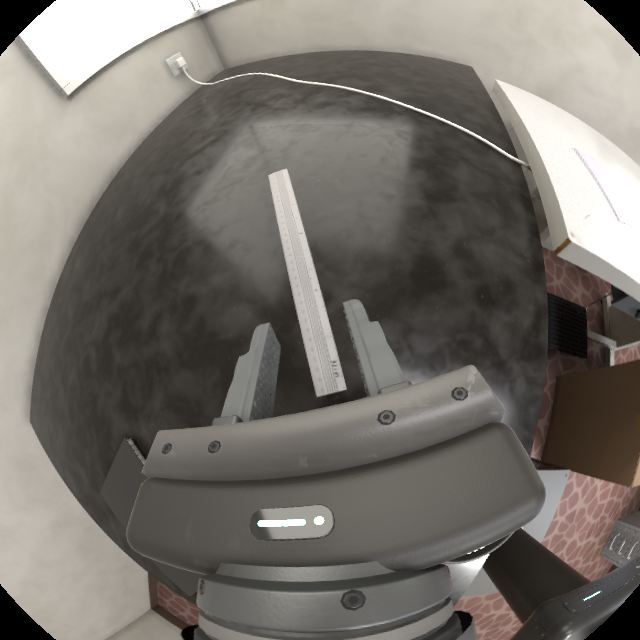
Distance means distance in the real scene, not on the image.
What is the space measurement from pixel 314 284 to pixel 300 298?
0.02m

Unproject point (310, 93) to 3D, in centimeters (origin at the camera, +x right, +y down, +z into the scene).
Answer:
(-2.1, -50.7, 39.8)

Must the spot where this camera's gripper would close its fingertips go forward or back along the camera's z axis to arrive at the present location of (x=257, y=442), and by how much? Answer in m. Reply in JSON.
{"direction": "back", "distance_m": 0.092}

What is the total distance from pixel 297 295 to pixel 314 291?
0.02 meters

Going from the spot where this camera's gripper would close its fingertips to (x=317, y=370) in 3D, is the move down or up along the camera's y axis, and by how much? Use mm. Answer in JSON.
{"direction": "down", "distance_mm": 44}

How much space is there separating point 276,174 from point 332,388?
299mm

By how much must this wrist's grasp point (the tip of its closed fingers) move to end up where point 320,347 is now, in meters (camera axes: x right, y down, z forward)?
(0.007, 0.023, 0.084)

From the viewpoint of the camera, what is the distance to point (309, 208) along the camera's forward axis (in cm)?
29.1

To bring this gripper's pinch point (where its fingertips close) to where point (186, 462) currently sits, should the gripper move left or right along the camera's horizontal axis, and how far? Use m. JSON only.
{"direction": "left", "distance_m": 0.034}

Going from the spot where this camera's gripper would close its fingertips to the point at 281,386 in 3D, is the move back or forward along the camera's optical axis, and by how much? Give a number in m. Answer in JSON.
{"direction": "forward", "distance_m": 0.082}

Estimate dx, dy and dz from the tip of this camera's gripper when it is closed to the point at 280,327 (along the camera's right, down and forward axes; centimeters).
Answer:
(-3.4, 0.4, 9.9)

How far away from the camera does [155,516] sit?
43 mm

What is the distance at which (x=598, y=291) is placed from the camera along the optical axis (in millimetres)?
780

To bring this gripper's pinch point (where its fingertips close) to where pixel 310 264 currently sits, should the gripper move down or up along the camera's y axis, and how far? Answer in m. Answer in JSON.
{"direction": "up", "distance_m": 0.064}

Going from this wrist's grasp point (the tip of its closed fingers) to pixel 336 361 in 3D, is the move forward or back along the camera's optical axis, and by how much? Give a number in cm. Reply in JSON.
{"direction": "forward", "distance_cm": 7.9}

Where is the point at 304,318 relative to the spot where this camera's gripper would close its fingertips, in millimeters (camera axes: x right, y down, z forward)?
(-9, -5, 96)

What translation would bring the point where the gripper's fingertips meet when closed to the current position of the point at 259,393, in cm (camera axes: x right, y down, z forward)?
(-2.1, 2.9, -4.9)

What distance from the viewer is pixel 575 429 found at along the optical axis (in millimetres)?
524

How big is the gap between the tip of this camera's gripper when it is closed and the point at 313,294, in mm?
105

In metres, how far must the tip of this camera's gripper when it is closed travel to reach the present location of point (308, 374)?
0.10
